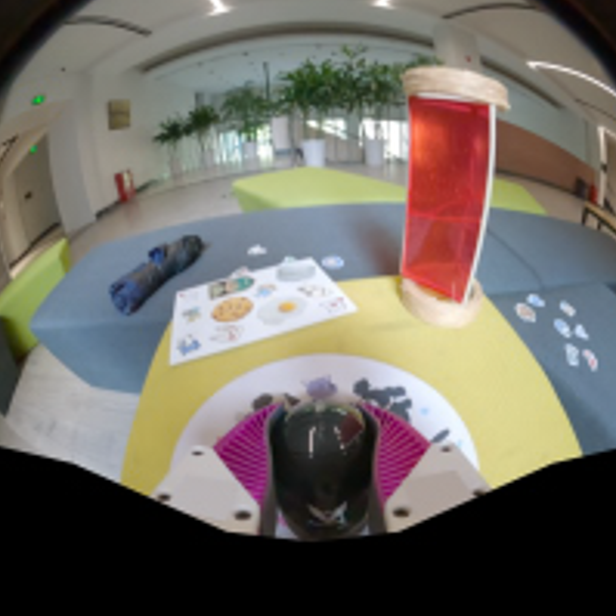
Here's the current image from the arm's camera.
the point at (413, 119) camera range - 18.8 centimetres
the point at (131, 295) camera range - 39.5 centimetres
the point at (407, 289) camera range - 28.5 centimetres
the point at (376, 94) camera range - 267.6 centimetres
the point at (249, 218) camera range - 70.5 centimetres
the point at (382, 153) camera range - 332.7 centimetres
